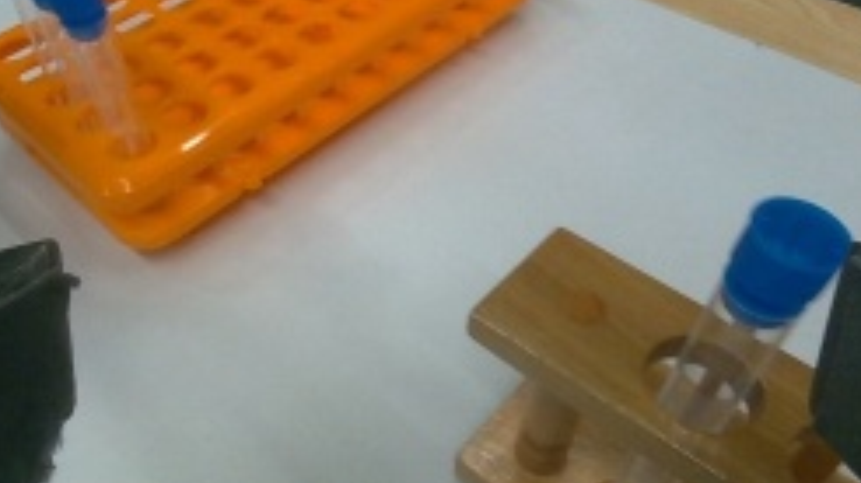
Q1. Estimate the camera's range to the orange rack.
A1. 33 centimeters

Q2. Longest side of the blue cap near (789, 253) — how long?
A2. 2 centimeters

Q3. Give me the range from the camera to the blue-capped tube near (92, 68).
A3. 24 centimeters

